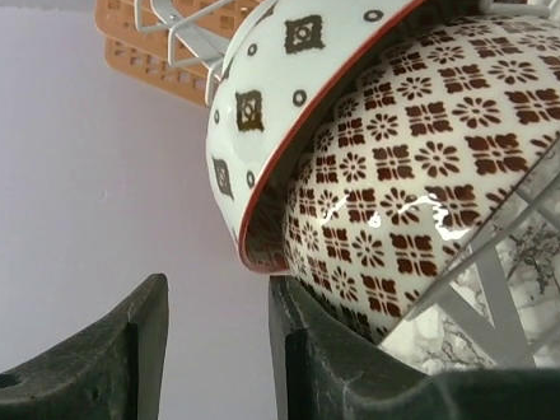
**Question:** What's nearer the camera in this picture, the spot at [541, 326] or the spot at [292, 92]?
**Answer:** spot at [292, 92]

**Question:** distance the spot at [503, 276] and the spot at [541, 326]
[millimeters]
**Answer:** 30

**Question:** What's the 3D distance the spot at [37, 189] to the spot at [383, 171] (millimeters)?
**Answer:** 564

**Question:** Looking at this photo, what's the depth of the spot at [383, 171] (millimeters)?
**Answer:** 107

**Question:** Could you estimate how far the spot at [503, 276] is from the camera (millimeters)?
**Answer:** 251

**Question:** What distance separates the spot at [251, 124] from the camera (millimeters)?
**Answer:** 125

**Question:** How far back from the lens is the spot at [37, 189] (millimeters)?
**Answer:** 577

